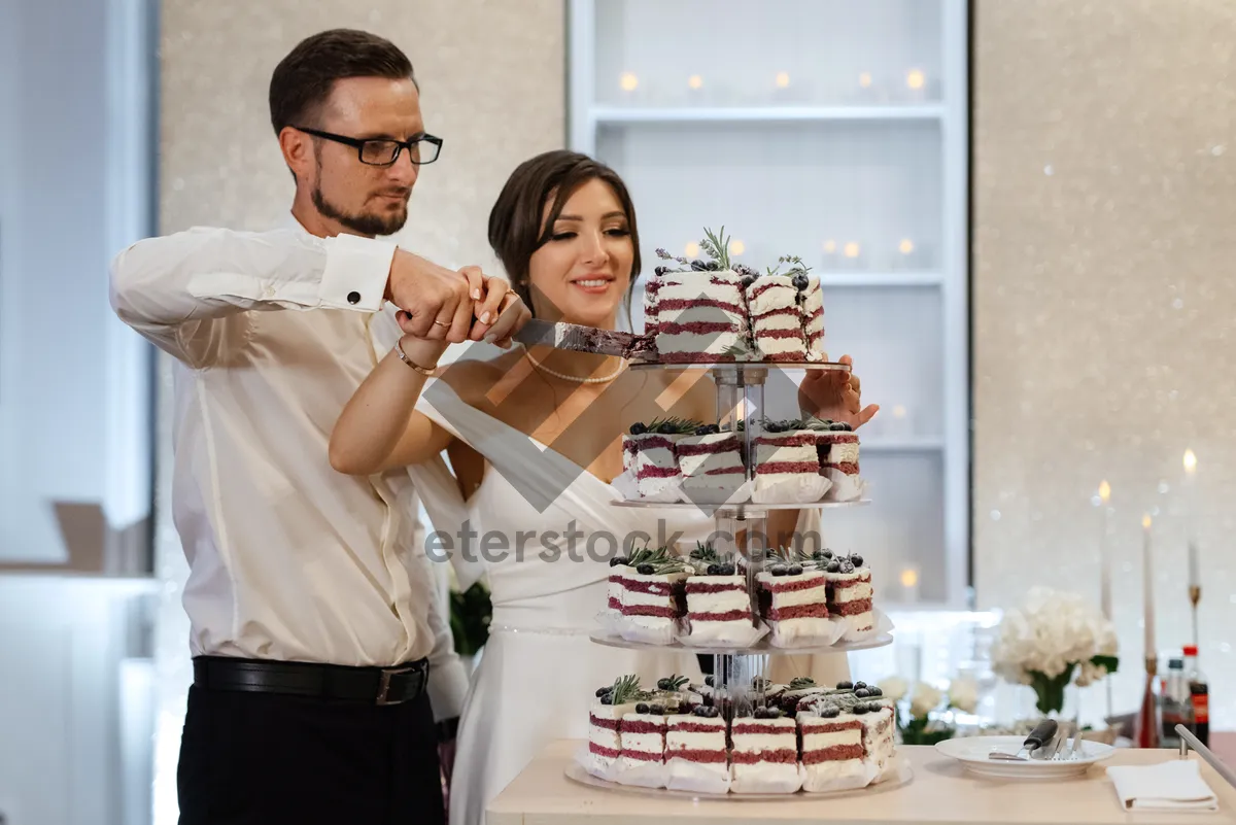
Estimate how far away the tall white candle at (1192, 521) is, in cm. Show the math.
Opposite edges: (1190, 448), (1195, 594)
Physical span ≈ 31.5 cm
Span in the image = sqrt((1195 - 1190)^2 + (594 - 448)^2) = 146 px
Focal length ≈ 1300 px
Distance = focal length * physical span / span in the image = 1300 * 31.5 / 146 = 280.5 cm
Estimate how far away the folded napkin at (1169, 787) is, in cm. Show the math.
Opposite edges: (1113, 785), (1207, 785)
Physical span ≈ 11.3 cm
Span in the image = 1207 - 1113 = 94 px
Distance = focal length * physical span / span in the image = 1300 * 11.3 / 94 = 156.3 cm
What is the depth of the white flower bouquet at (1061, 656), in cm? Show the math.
Opposite edges: (1028, 593), (1116, 672)
Physical span ≈ 25.7 cm
Span in the image = sqrt((1116 - 1028)^2 + (672 - 593)^2) = 118 px
Distance = focal length * physical span / span in the image = 1300 * 25.7 / 118 = 283.1 cm
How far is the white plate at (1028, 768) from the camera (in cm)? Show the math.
Opposite edges: (935, 745), (1114, 752)
Physical span ≈ 23.3 cm
Span in the image = sqrt((1114 - 935)^2 + (752 - 745)^2) = 179 px
Distance = focal length * physical span / span in the image = 1300 * 23.3 / 179 = 169.2 cm
